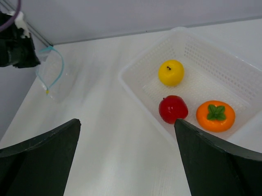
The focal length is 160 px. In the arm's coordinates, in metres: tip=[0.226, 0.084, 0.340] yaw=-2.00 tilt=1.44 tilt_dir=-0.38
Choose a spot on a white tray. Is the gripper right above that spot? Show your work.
White tray: pixel (135, 65)
Going straight down, the gripper lands at: (172, 170)
Gap right in the image: about -0.062 m
Gap up in the image: about 0.298 m
Image right, in the arm's axes = (cos(yaw), sin(yaw)) = (cos(-2.00), sin(-2.00)) = (-0.416, -0.909)
Image up, in the arm's axes = (-sin(yaw), cos(yaw)) = (0.909, -0.416)
Move = gap right * image right + gap up * image up = -0.062 * (-0.416, -0.909) + 0.298 * (0.909, -0.416) = (0.297, -0.068) m
New position = tip + move = (0.226, 0.084) + (0.297, -0.068) = (0.523, 0.016) m
Length of the move = sqrt(0.297^2 + (-0.068)^2) = 0.305 m
Lined up (within 0.02 m)? 0.305 >= 0.02, so no
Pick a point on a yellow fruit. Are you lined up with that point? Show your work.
Yellow fruit: pixel (171, 72)
Going straight down, the gripper lands at: (172, 170)
Gap right in the image: about 0.042 m
Gap up in the image: about 0.251 m
Image right, in the arm's axes = (cos(yaw), sin(yaw)) = (cos(-2.00), sin(-2.00)) = (-0.416, -0.909)
Image up, in the arm's axes = (-sin(yaw), cos(yaw)) = (0.909, -0.416)
Move = gap right * image right + gap up * image up = 0.042 * (-0.416, -0.909) + 0.251 * (0.909, -0.416) = (0.211, -0.143) m
New position = tip + move = (0.226, 0.084) + (0.211, -0.143) = (0.437, -0.059) m
Length of the move = sqrt(0.211^2 + (-0.143)^2) = 0.255 m
Lined up (within 0.02 m)? 0.255 >= 0.02, so no
